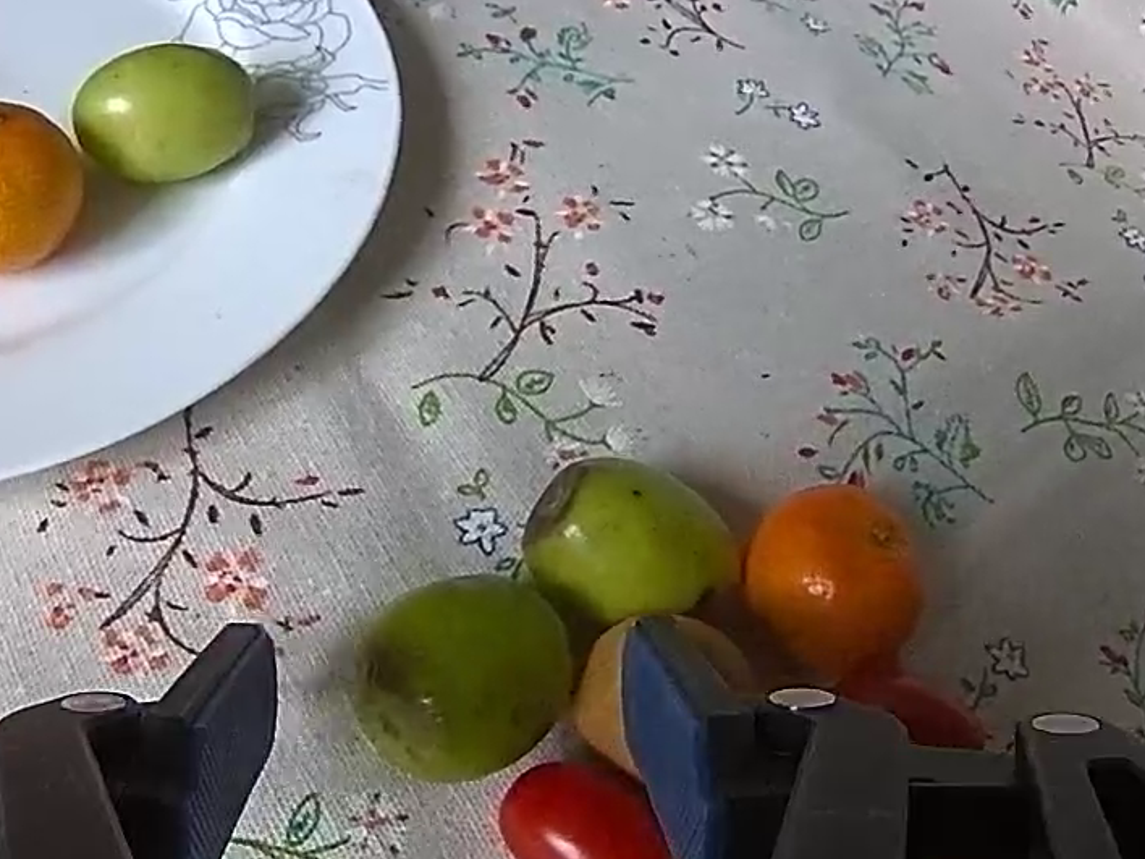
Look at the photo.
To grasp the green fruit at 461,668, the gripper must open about 3.3 cm.
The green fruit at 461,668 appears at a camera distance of 16.8 cm.
